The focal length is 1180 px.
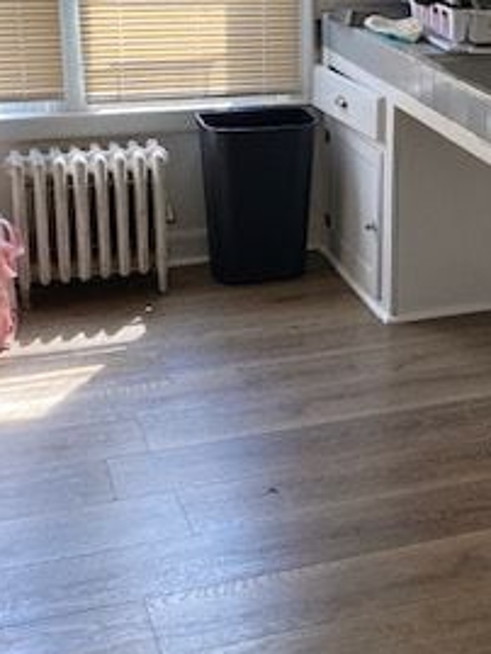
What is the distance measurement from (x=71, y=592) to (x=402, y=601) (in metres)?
0.71

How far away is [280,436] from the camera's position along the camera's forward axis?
3.24 m

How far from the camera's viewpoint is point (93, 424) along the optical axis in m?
3.35

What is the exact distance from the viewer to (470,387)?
3457 mm

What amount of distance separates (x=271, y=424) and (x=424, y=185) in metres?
0.97

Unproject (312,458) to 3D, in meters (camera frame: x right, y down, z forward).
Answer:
(0.18, 0.34, 3.13)

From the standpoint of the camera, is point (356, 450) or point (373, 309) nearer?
point (356, 450)

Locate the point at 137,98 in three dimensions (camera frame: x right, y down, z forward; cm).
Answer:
(-38, -81, 418)

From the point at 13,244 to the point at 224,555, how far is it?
63.2 inches

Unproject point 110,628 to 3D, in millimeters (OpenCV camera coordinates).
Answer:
(-267, 604, 2547)

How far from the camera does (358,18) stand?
13.0 feet

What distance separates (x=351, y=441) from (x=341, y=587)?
2.07 ft

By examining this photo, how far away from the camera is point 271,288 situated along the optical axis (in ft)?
13.8

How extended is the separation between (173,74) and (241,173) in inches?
18.8

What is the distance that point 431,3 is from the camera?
358 cm

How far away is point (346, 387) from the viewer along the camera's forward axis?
3.48 m

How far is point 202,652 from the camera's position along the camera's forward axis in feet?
8.07

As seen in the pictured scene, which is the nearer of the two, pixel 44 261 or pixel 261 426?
pixel 261 426

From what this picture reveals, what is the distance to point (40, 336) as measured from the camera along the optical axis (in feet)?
12.8

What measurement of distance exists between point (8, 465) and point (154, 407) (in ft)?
1.46
